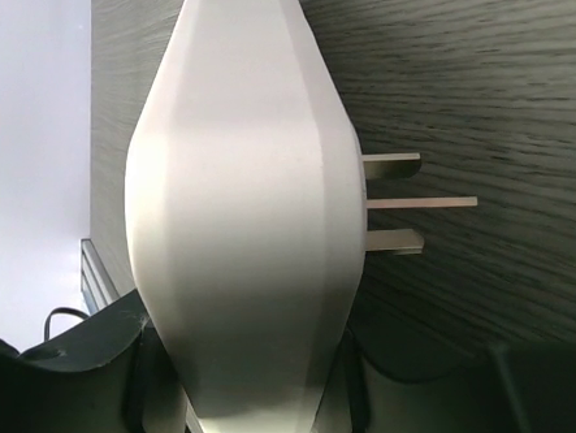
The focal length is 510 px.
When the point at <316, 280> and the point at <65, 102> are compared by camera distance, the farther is the point at <65, 102>.
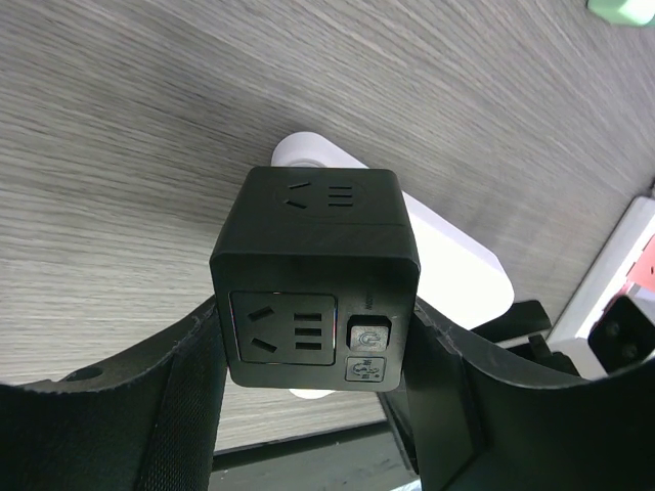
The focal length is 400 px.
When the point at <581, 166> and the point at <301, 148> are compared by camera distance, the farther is the point at <581, 166>.
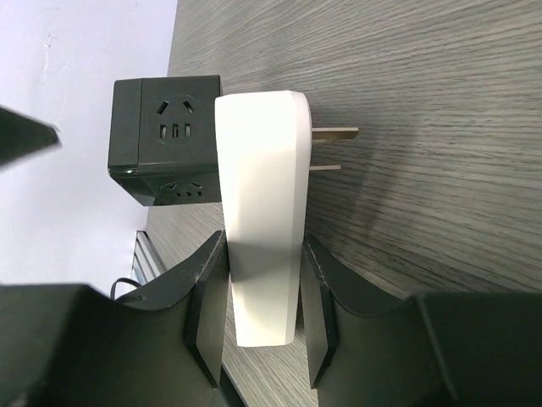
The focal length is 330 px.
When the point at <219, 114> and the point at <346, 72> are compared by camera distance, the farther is the point at <346, 72>.
